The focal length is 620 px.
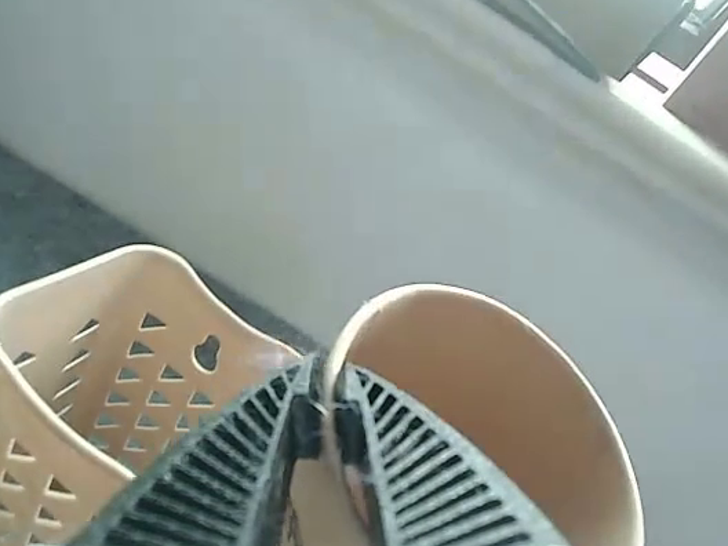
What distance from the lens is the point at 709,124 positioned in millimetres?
406

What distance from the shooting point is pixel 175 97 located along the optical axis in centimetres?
43.3

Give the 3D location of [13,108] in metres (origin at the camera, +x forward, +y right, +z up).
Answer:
(0.469, -0.264, 0.124)

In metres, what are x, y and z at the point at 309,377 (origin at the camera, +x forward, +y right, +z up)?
(0.122, -0.011, -0.020)

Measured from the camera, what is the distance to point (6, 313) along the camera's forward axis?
0.589 feet

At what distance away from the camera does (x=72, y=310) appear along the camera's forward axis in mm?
212

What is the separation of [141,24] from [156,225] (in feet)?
0.478

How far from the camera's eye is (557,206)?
0.397 meters

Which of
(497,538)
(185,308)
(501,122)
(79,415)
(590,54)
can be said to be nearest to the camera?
(497,538)

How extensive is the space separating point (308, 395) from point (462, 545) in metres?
0.044

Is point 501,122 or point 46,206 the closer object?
point 501,122

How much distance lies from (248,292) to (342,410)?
38.1 cm

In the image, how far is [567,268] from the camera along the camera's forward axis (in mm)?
413

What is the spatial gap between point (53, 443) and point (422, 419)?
0.371 ft

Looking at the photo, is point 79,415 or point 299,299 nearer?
point 79,415

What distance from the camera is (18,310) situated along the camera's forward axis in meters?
0.185

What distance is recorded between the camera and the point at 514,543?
3.23 inches

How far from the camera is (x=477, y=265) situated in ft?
1.407

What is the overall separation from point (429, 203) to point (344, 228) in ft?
0.214

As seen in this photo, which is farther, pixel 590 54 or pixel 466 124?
pixel 466 124

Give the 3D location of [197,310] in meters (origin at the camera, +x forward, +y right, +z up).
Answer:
(0.231, -0.061, -0.014)

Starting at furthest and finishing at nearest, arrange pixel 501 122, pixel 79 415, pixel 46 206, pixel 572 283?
pixel 46 206, pixel 572 283, pixel 501 122, pixel 79 415

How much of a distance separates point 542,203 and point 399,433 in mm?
321
